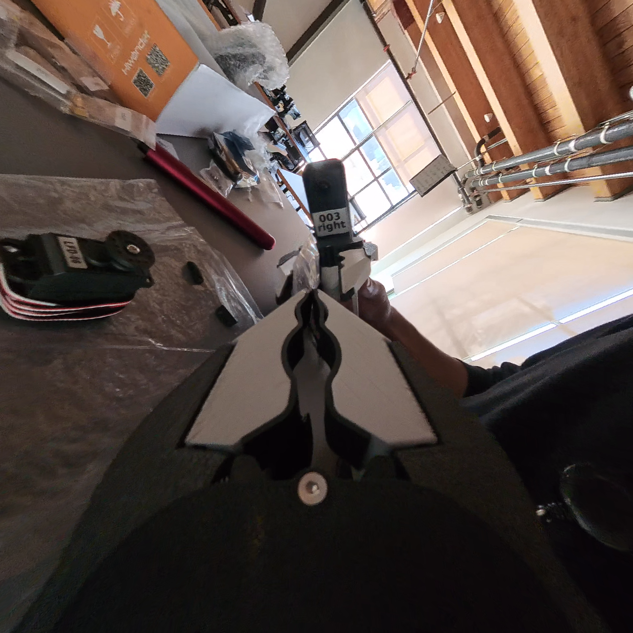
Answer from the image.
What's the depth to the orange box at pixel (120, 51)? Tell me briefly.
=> Approximately 0.238 metres.
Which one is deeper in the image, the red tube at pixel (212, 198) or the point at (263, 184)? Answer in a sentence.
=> The point at (263, 184) is deeper.
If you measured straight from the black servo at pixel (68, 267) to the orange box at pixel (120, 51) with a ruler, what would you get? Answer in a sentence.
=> I get 0.264 metres.
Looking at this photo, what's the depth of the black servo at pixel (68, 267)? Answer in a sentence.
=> It's about 0.108 metres away.
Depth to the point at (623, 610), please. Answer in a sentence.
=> The point at (623, 610) sits about 0.124 metres away.
